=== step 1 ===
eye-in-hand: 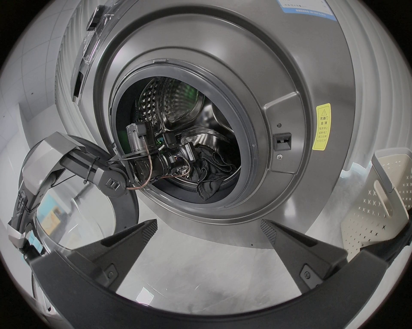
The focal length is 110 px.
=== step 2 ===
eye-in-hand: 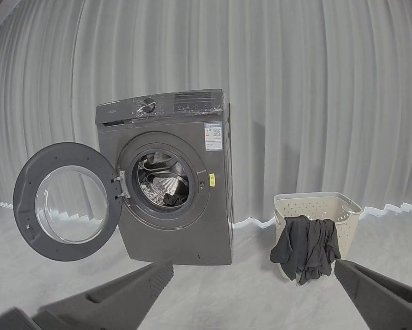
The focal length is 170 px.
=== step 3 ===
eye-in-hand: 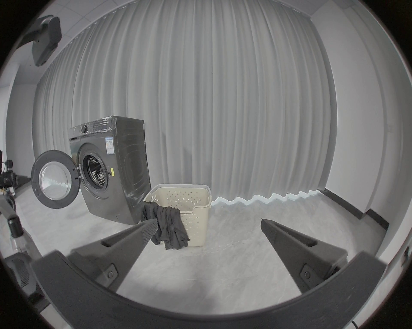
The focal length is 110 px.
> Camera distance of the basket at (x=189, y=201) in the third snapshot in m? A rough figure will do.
It's about 0.80 metres away.
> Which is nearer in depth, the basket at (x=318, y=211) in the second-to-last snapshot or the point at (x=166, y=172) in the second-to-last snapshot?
It looks like the basket at (x=318, y=211) in the second-to-last snapshot is nearer.
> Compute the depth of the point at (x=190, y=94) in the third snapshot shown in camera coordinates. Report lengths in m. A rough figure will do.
Approximately 0.85 metres.
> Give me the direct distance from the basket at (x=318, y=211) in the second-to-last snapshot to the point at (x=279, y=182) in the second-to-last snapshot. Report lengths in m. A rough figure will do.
approx 0.39 metres
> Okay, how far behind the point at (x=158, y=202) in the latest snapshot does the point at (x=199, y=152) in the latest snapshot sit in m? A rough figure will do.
It's 0.27 metres farther away.
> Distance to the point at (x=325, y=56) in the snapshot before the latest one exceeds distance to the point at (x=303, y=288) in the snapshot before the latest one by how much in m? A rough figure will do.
It's 0.24 metres deeper.
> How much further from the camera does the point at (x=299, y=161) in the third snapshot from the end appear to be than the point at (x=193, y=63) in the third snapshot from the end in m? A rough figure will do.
Something like 0.02 metres.
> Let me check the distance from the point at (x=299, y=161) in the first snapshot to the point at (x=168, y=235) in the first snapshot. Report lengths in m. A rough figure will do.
Around 0.70 metres, point to point.
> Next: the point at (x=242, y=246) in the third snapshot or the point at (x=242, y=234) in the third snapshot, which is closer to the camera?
I'd say the point at (x=242, y=246) in the third snapshot.
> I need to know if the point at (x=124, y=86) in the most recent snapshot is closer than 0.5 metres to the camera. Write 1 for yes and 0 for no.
0
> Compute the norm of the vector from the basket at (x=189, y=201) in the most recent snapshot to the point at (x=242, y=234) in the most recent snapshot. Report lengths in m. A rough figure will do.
My estimate is 0.47 metres.
